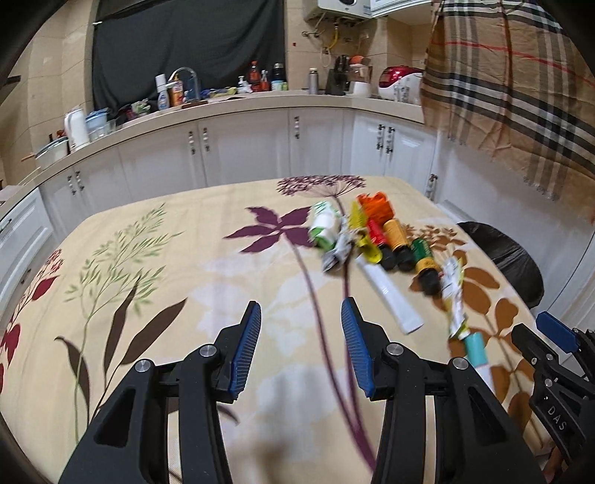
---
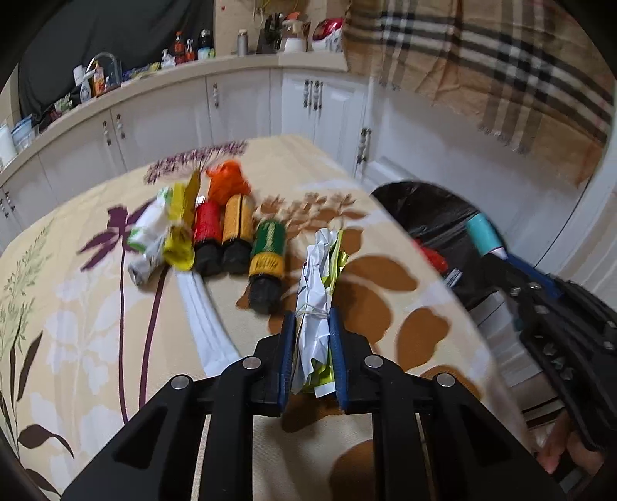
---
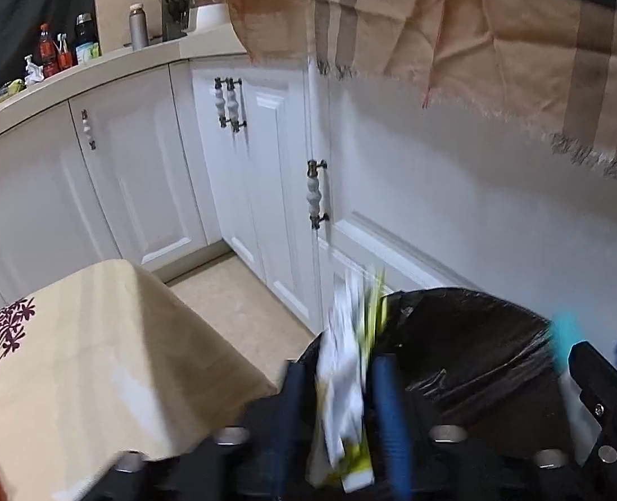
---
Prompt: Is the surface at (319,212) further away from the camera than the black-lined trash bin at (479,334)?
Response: yes

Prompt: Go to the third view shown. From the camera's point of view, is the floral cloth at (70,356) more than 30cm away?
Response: no

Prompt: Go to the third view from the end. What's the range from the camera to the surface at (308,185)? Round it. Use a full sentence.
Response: The surface at (308,185) sits 40cm from the camera.

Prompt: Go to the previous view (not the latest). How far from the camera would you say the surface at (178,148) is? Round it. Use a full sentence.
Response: The surface at (178,148) is at a depth of 87cm.

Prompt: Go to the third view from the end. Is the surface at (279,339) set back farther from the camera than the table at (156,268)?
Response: no

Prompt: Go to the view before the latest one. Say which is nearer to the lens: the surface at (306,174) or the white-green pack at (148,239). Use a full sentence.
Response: Checking the surface at (306,174) against the white-green pack at (148,239), the one with less depth is the white-green pack at (148,239).

